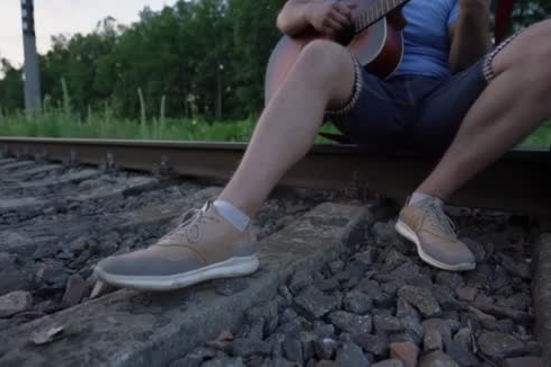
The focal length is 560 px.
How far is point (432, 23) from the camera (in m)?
1.52
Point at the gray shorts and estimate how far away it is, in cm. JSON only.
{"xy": [412, 106], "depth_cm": 136.9}
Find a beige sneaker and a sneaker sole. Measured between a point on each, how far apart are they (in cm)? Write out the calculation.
Beige sneaker: at (185, 256), depth: about 98.6 cm
Sneaker sole: at (185, 277), depth: about 96.4 cm
Difference in the image plane: about 3.4 cm
Depth difference = 98.6 - 96.4 = 2.2 cm
Straight-line distance = sqrt(difference in the image plane^2 + depth difference^2) = sqrt(3.4^2 + 2.2^2) = 4.0 cm
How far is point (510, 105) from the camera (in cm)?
118.6
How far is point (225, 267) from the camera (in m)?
1.01
